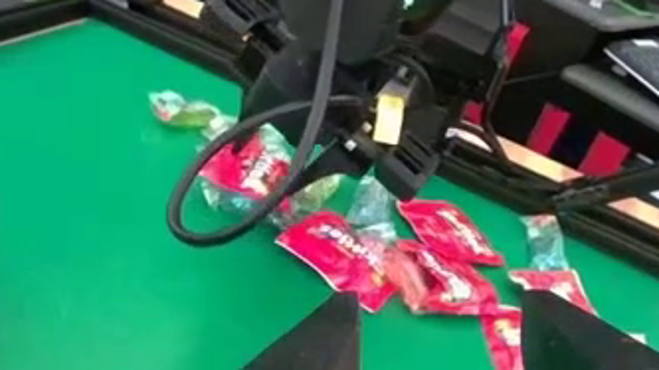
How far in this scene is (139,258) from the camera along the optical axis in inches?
15.61

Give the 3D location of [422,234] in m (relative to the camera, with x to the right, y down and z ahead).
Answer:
(0.074, 0.040, 0.508)

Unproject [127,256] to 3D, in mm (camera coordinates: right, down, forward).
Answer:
(-123, 44, 395)

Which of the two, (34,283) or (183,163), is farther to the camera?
(183,163)

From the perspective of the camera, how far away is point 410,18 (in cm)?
30.0

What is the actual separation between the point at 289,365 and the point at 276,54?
13.79 inches

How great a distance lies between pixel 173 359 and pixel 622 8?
87.9 cm

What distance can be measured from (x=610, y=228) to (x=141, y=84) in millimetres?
464

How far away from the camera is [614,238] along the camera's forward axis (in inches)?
23.77

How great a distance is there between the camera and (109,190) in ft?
1.449

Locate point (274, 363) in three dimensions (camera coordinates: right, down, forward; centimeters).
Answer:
(-0.7, 2.1, 7.6)

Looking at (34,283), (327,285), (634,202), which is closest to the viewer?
(34,283)

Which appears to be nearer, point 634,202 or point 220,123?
point 220,123

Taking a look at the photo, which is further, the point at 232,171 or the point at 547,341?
the point at 232,171

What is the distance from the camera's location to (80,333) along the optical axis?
0.336 m

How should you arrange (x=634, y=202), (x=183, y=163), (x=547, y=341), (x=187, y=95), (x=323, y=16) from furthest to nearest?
1. (x=634, y=202)
2. (x=187, y=95)
3. (x=183, y=163)
4. (x=323, y=16)
5. (x=547, y=341)

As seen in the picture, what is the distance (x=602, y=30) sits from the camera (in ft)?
2.858

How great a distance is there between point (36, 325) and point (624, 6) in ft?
3.068

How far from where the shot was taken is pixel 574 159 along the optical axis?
95.8cm

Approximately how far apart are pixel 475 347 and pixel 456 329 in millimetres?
18

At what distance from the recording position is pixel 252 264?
1.394 ft

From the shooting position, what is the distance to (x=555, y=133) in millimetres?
965
